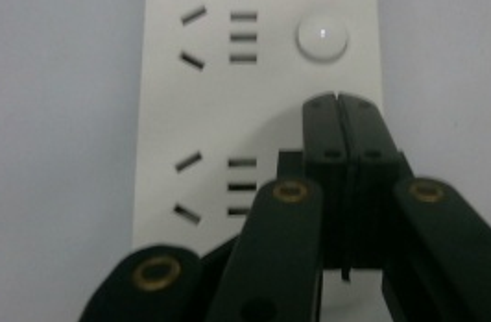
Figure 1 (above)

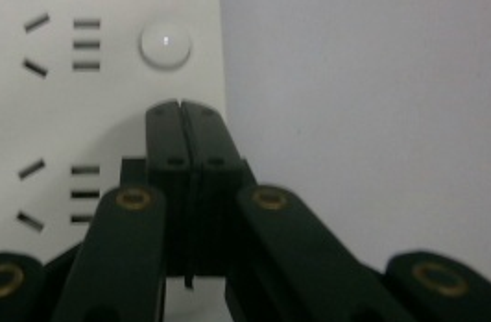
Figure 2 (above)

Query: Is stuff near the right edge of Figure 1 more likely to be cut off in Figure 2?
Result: no
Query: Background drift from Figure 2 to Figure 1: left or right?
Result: right
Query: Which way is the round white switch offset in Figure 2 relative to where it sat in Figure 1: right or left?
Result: left
